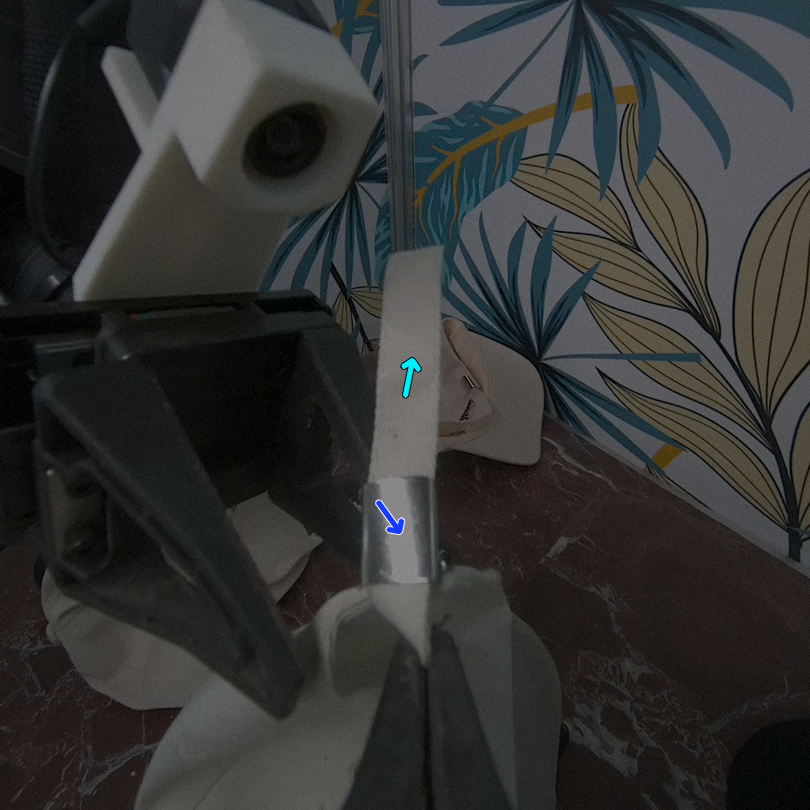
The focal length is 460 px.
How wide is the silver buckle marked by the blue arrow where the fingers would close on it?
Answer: 0.6 inches
